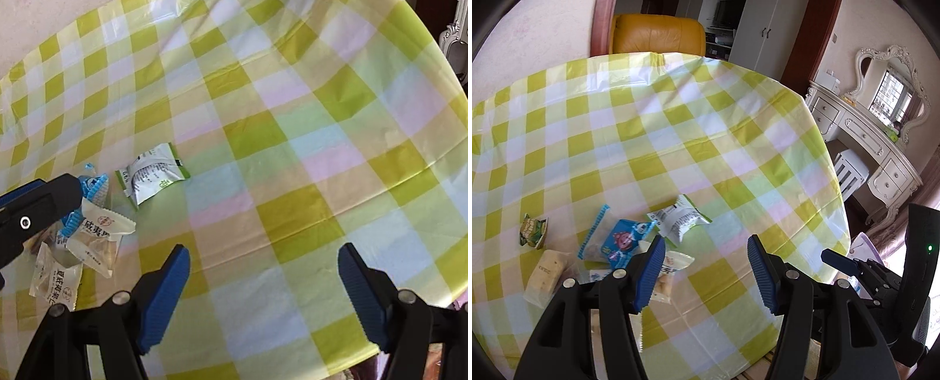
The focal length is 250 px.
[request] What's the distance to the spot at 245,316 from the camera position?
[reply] In this image, the depth of the spot at 245,316 is roughly 16.1 centimetres.
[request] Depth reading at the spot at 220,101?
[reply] Looking through the camera, the spot at 220,101 is about 29.8 centimetres away.
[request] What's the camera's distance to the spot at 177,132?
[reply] The spot at 177,132 has a depth from the camera of 28.8 centimetres.
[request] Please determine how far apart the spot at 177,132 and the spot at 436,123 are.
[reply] The direct distance between the spot at 177,132 and the spot at 436,123 works out to 28.5 centimetres.
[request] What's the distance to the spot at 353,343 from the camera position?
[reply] The distance from the camera to the spot at 353,343 is 13.1 centimetres.
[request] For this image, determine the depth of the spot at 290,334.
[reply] The spot at 290,334 appears at a camera distance of 14.6 centimetres.
